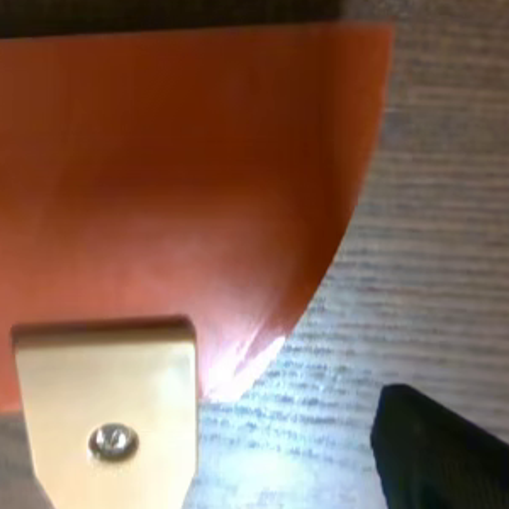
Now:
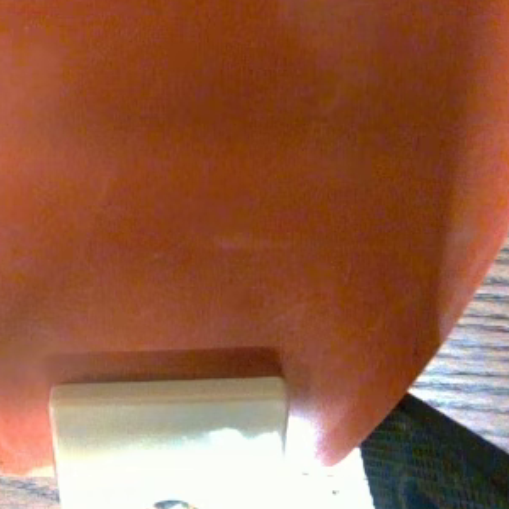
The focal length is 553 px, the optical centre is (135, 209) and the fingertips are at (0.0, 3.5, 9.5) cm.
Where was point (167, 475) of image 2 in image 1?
[109, 404]
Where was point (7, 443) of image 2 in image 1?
out of view
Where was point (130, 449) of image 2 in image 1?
[79, 383]
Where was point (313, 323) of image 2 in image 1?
[211, 285]
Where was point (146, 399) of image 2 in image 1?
[89, 344]
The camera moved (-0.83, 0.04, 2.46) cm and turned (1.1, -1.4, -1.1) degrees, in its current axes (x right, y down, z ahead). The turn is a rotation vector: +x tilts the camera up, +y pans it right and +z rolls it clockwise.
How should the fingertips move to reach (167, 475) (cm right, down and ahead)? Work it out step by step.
Match in image 1: (109, 404)
Lens distortion: small
With the camera's turn undone = (109, 404) rotated by (-1.1, 1.4, 1.1) degrees = (119, 415)
Disparity in y = 415 − 475 = -60 px
Pixels from centre = 415 − 209 = 206 px
Depth = (focal length × move down − pixels from centre × move ahead) ÷ disparity = (553 × 0.04 − 206 × 2.46) ÷ (-60) = (22.12 − 506.76) ÷ (-60) = -484.64 ÷ (-60) = 8.1 cm
Right of the camera = (x − centre x) × depth ÷ focal length = (167 − 135) × 8.1 ÷ 553 = 0.5 cm
Down from the camera = (y − centre y) × depth ÷ focal length = (475 − 209) × 8.1 ÷ 553 = 3.9 cm
Offset = (right, down, depth) − fingertips = (0.5, 3.9, 8.1) − (0.0, 3.5, 9.5) = (0.5, 0.4, -1.4) cm
Between the fingers? yes
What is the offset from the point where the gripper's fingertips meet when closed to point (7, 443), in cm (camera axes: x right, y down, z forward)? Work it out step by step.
Match in image 1: out of view, so can't triangulate
Estimated depth ≈ 8.3 cm
Right of the camera = (x − centre x) × depth ÷ focal length = (7 − 135) × 8.3 ÷ 553 = -1.9 cm
Down from the camera = (y − centre y) × depth ÷ focal length = (443 − 209) × 8.3 ÷ 553 = 3.5 cm
Offset = (right, down, depth) − fingertips = (-1.9, 3.5, 8.3) − (0.0, 3.5, 9.5) = (-1.9, 0.0, -1.2) cm
Between the fingers? yes
